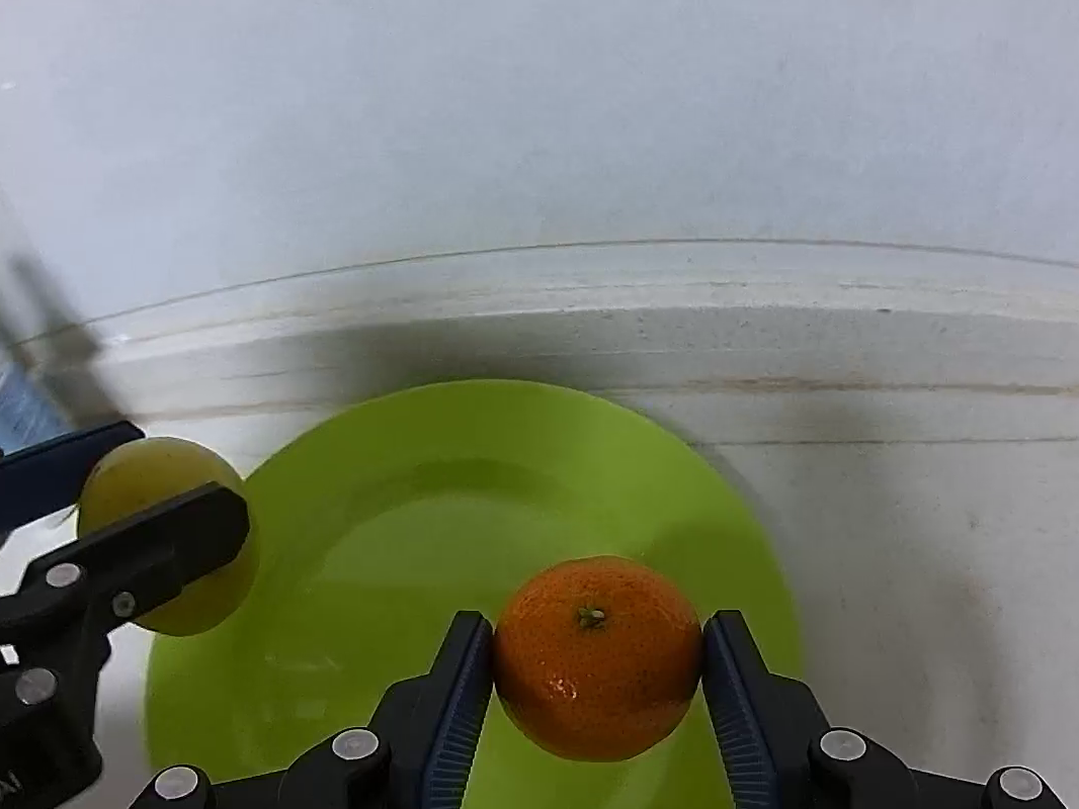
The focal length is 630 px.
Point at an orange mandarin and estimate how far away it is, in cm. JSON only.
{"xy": [599, 659], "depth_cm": 10.5}
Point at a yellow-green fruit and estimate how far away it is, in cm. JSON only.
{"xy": [153, 475], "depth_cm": 11.8}
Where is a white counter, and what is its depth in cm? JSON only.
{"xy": [993, 571], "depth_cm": 19.4}
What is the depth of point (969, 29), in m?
0.14
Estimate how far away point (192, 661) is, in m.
0.18
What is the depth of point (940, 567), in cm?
19.9
